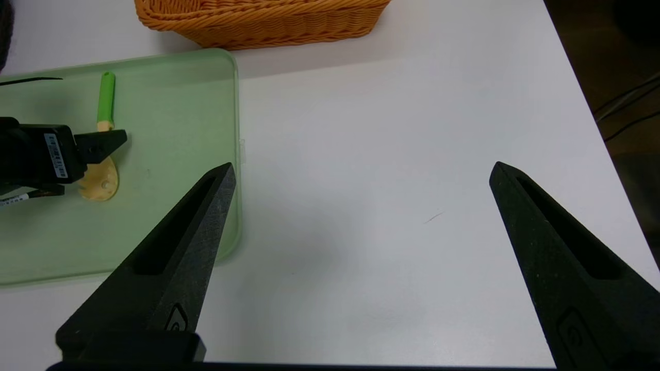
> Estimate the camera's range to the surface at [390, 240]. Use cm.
The z-distance from the camera to the surface at [390, 240] is 34.2 cm.
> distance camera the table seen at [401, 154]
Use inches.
Relative to the camera, the table seen at [401, 154] sits at a depth of 14.7 in.
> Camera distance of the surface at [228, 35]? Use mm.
The estimated depth of the surface at [228, 35] from the camera is 393 mm.
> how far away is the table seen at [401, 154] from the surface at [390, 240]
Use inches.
Between the surface at [390, 240] and the table seen at [401, 154], the distance is 3.9 in.
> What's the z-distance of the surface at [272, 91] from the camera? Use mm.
Relative to the camera, the surface at [272, 91] sits at a depth of 410 mm.
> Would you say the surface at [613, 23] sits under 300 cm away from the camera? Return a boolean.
true
